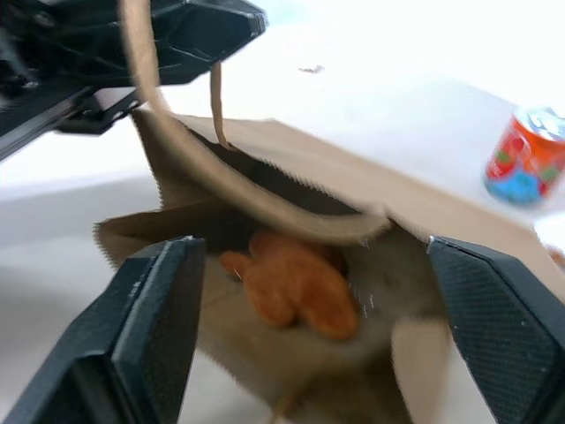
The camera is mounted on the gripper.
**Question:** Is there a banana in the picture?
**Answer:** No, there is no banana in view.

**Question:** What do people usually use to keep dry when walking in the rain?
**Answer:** An umbrella or raincoat

**Question:** Depth to pixel (370,308), please. Use mm.
**Answer:** approx. 215 mm

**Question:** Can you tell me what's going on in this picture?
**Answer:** A gripper is held over an open cardboard box with a furry orange-brown soft toy inside, on a white surface.

**Question:** closer to camera: pixel (477,318) or the orange-brown furry plush toy near (297,284)?
**Answer:** pixel (477,318)

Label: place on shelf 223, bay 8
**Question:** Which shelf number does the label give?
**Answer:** The label gives shelf 223.

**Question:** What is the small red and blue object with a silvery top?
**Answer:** A drink can

**Question:** How far apart are pixel (468,287) and the orange-brown furry plush toy near (297,284) in real space, point to point (mm)?
**Answer:** approx. 128 mm

